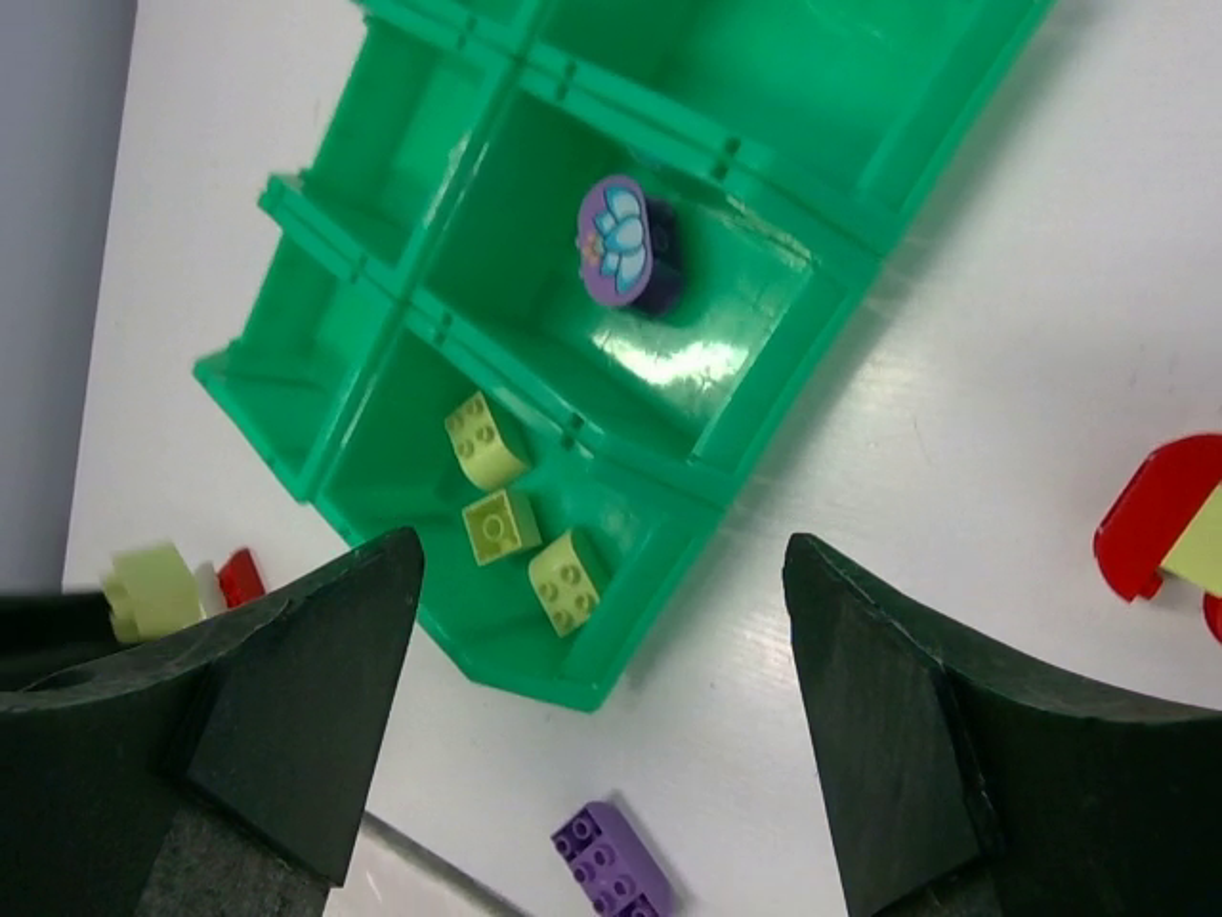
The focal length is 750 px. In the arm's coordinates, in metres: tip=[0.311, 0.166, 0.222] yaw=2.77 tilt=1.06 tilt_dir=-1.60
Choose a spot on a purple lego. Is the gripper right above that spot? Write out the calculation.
Purple lego: at (617, 874)
Where the gripper would land: (869, 533)
Gap right in the picture ≈ -0.120 m
Gap up in the picture ≈ -0.166 m
Picture right, in the arm's axes = (cos(yaw), sin(yaw)) = (cos(2.77), sin(2.77)) = (-0.932, 0.363)
Picture up, in the arm's axes = (-sin(yaw), cos(yaw)) = (-0.363, -0.932)
Move = gap right * picture right + gap up * picture up = -0.120 * (-0.932, 0.363) + (-0.166) * (-0.363, -0.932) = (0.172, 0.111) m
New position = tip + move = (0.311, 0.166) + (0.172, 0.111) = (0.483, 0.277) m
Length of the move = sqrt(0.172^2 + 0.111^2) = 0.205 m
Lined up (within 0.02 m)? 0.205 >= 0.02, so no
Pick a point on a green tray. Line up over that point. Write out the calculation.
Green tray: at (795, 125)
Where the gripper would land: (869, 533)
Gap right in the picture ≈ -0.024 m
Gap up in the picture ≈ 0.188 m
Picture right, in the arm's axes = (cos(yaw), sin(yaw)) = (cos(2.77), sin(2.77)) = (-0.932, 0.363)
Picture up, in the arm's axes = (-sin(yaw), cos(yaw)) = (-0.363, -0.932)
Move = gap right * picture right + gap up * picture up = -0.024 * (-0.932, 0.363) + 0.188 * (-0.363, -0.932) = (-0.046, -0.184) m
New position = tip + move = (0.311, 0.166) + (-0.046, -0.184) = (0.265, -0.018) m
Length of the move = sqrt((-0.046)^2 + (-0.184)^2) = 0.190 m
Lined up already (within 0.02 m)? 0.190 >= 0.02, so no
